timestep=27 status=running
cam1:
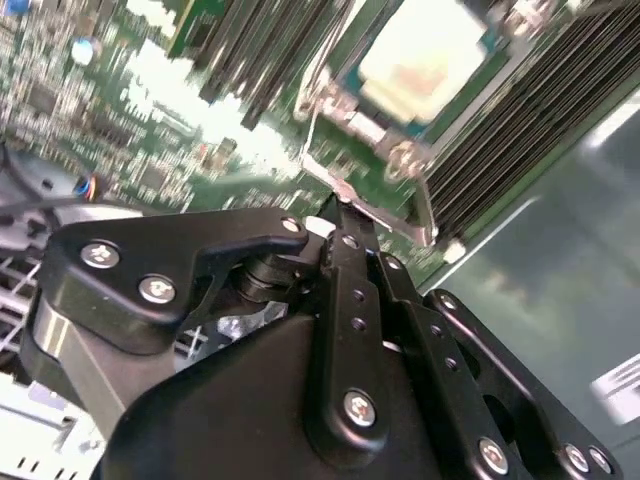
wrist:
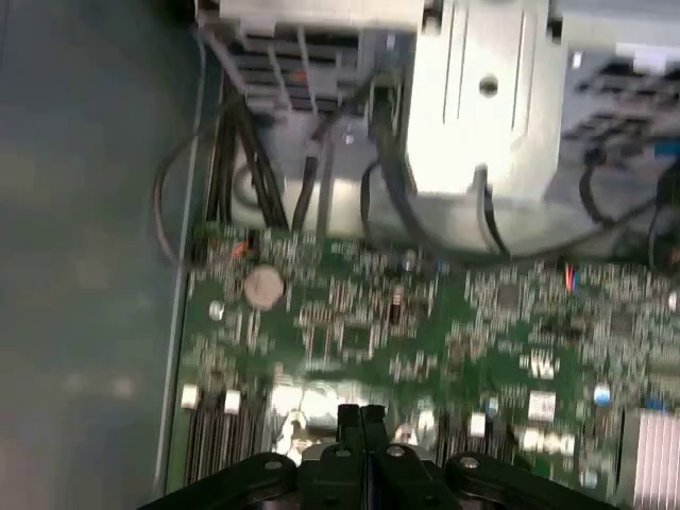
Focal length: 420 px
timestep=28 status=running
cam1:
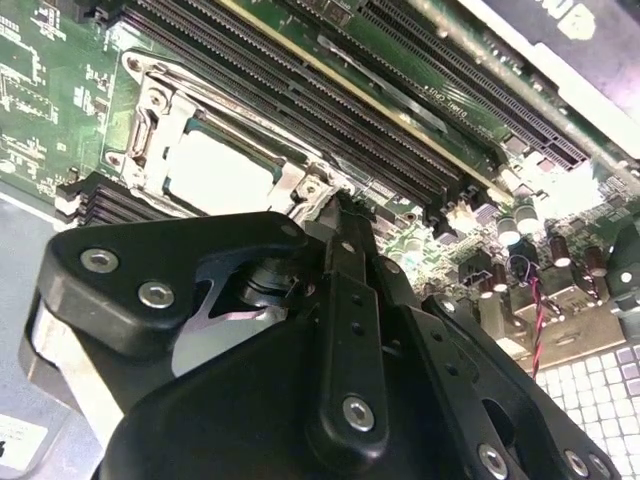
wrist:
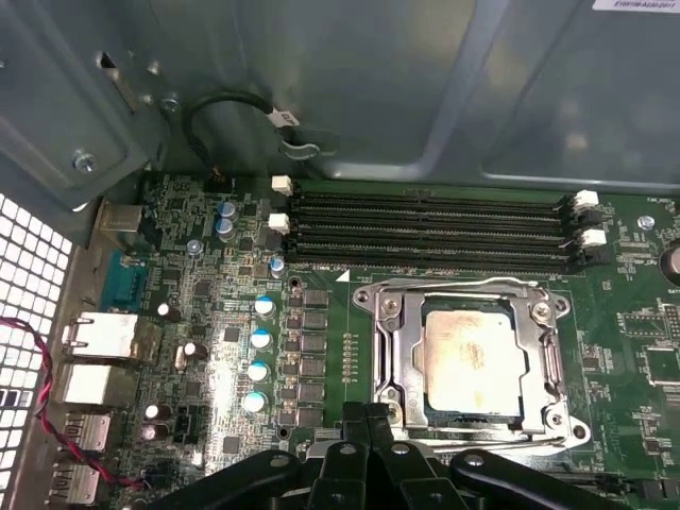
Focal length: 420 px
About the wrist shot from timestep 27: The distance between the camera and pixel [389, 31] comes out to 137 mm.
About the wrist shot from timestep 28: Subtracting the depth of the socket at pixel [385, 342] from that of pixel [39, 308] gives -40 mm.
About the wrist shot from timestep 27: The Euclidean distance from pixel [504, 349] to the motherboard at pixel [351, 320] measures 78 mm.
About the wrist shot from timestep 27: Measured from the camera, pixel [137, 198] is 159 mm away.
